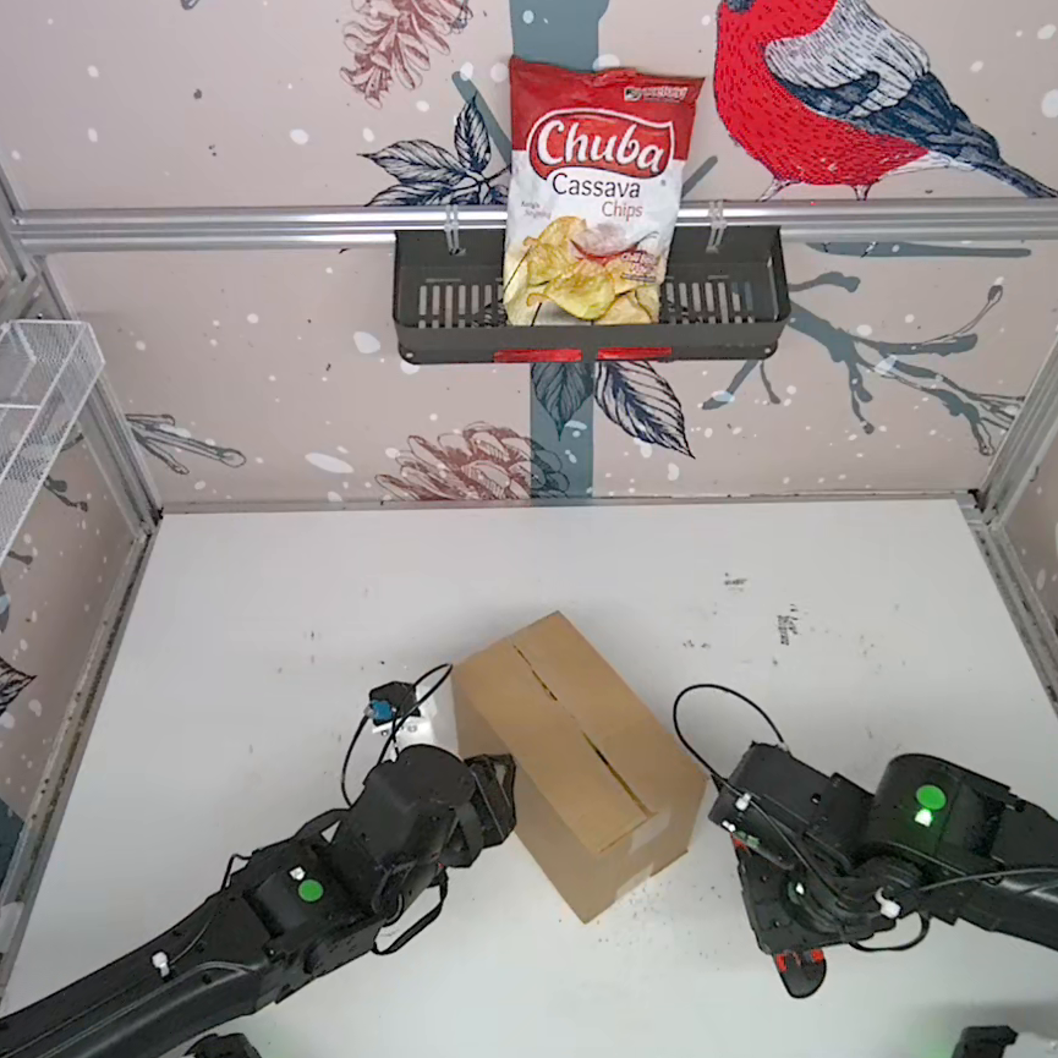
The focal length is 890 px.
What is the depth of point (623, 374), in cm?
114.0
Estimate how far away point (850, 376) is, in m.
1.140
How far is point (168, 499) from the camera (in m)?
1.270
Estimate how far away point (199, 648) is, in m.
1.084
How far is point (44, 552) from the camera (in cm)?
103.6
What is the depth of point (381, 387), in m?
1.139
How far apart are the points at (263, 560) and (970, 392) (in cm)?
95.5
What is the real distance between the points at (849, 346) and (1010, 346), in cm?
19.1
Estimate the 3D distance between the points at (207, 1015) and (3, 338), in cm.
72.2
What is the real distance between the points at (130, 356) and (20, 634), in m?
0.358
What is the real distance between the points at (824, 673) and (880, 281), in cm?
46.4
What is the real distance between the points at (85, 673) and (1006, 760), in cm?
110.1
